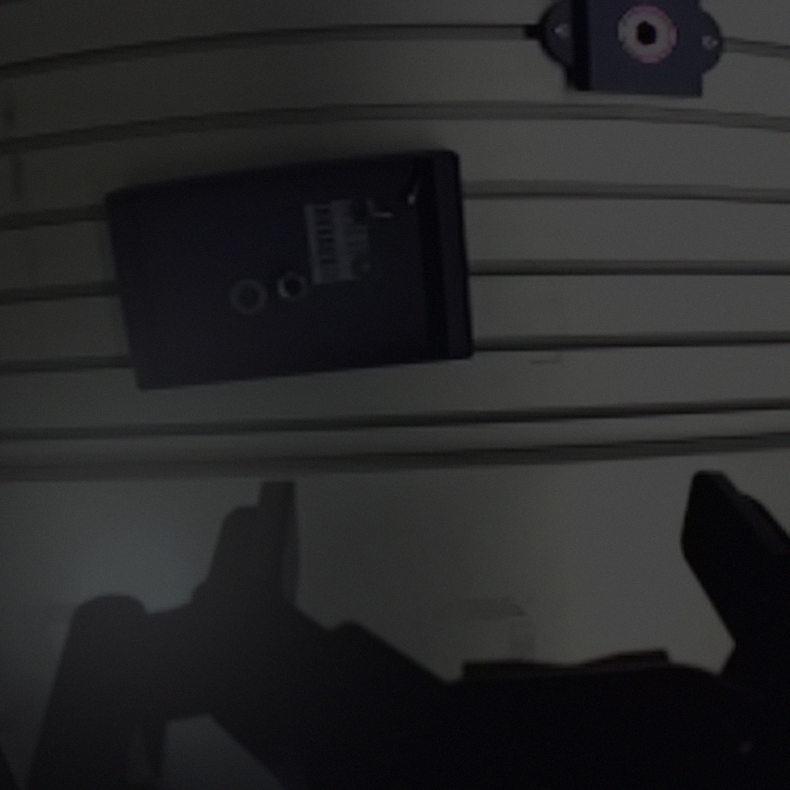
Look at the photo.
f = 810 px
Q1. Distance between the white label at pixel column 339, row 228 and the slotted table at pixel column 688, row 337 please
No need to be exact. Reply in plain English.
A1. 25 centimetres or so.

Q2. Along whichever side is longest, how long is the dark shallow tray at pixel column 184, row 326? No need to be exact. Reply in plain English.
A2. Around 21 centimetres long.

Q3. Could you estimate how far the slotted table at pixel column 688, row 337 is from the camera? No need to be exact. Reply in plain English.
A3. The slotted table at pixel column 688, row 337 sits about 52 centimetres away.

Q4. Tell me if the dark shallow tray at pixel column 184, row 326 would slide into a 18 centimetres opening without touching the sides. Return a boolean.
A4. True

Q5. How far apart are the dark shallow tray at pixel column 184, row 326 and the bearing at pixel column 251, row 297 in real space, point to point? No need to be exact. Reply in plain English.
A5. Roughly 5 centimetres in a straight line.

